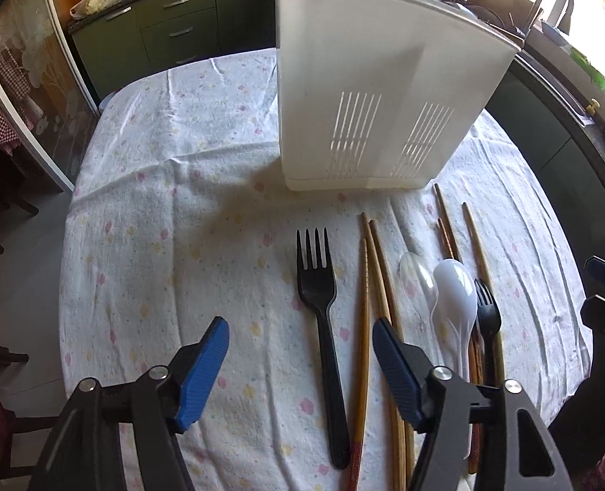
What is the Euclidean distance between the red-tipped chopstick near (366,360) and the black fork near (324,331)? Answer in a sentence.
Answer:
I get 1.4 inches.
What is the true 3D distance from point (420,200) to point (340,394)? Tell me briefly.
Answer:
Around 6.7 inches, point to point.
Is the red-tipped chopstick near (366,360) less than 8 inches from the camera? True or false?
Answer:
true
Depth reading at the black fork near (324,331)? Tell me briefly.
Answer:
6.3 inches.
